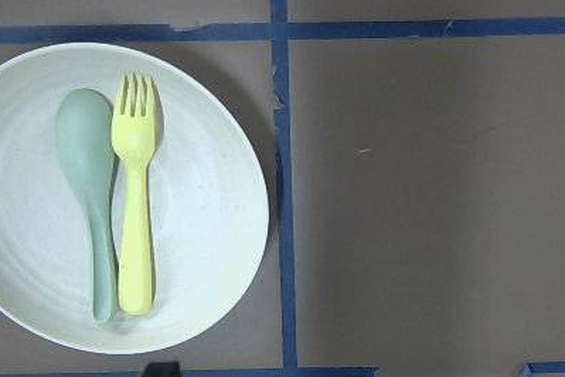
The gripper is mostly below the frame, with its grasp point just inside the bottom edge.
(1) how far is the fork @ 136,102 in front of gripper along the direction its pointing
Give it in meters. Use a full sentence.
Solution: Along where the gripper points, the separation between its tips and the fork @ 136,102 is 0.24m.
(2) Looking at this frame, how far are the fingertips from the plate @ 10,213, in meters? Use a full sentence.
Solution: The separation between the fingertips and the plate @ 10,213 measures 0.34m.
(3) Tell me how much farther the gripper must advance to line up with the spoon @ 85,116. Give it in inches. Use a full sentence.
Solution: The axial distance from the jaws to the spoon @ 85,116 is 10in.
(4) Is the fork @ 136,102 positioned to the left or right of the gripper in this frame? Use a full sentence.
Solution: Relative to the end effector, the fork @ 136,102 falls on the left.
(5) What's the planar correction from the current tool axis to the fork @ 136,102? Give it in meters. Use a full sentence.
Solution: In gripper coordinates, pointing the fingers straight at the fork @ 136,102 calls for a shift of 0.13m to the left and 0.06m up.
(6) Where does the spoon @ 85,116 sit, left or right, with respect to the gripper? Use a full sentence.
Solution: Relative to the end effector, the spoon @ 85,116 falls on the left.
